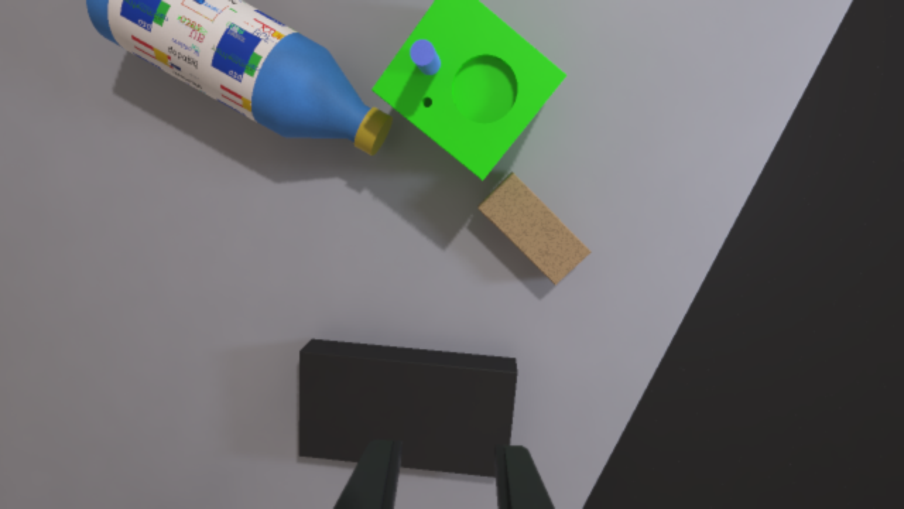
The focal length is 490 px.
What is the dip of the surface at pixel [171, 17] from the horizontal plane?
About 5°.
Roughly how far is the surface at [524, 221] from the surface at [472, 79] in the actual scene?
About 10.7 centimeters.
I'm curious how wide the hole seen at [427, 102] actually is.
About 0.6 centimeters.
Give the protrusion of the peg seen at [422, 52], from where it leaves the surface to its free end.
About 3.2 centimeters.
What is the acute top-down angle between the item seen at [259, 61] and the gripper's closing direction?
About 27°.
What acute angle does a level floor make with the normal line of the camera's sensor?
About 78°.
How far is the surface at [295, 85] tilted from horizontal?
About 27°.
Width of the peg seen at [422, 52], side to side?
About 1.3 centimeters.
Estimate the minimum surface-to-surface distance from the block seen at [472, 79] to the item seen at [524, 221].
About 1.3 centimeters.
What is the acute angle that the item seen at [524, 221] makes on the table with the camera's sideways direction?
About 44°.
